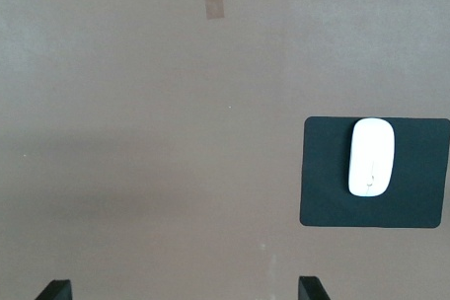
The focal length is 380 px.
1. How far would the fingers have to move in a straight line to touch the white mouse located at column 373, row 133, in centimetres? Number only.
44.1
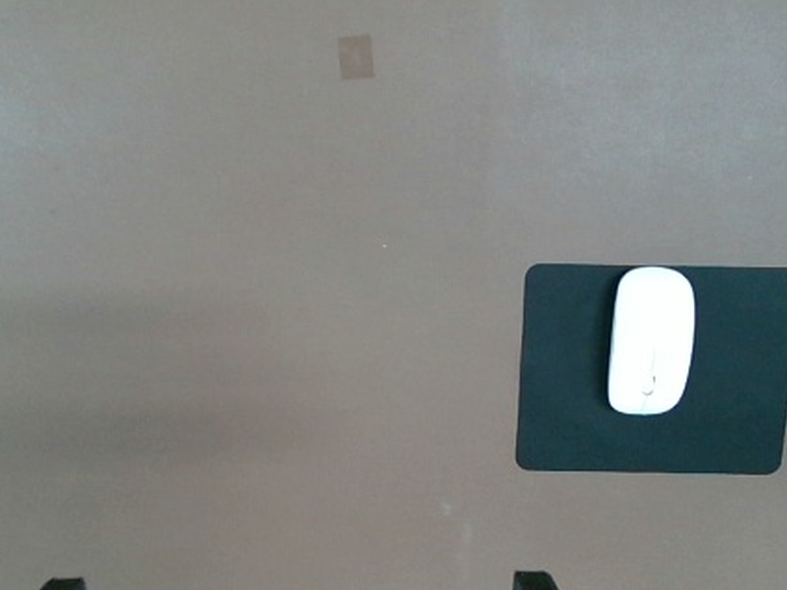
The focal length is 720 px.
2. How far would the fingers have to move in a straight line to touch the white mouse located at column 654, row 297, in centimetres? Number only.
44.0
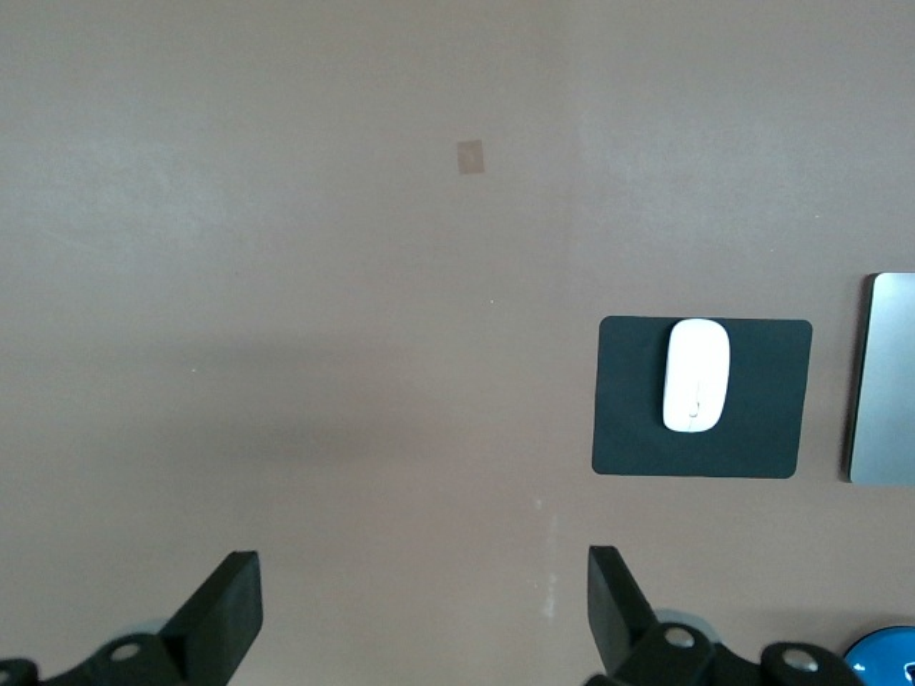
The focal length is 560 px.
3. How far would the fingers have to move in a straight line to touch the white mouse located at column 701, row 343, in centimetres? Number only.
44.2
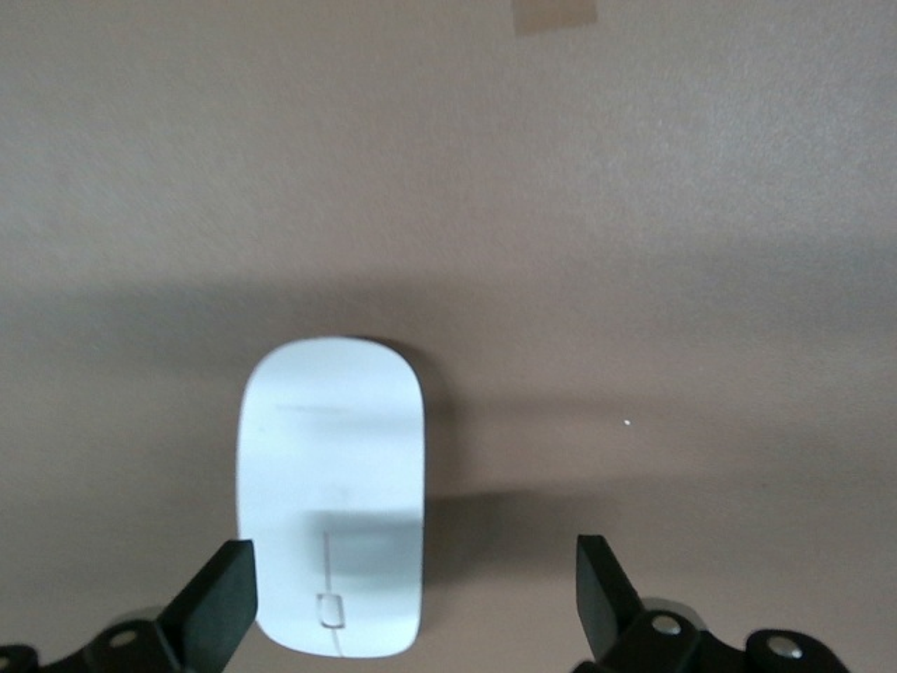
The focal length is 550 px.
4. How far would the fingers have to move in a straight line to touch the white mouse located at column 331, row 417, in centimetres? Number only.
4.8
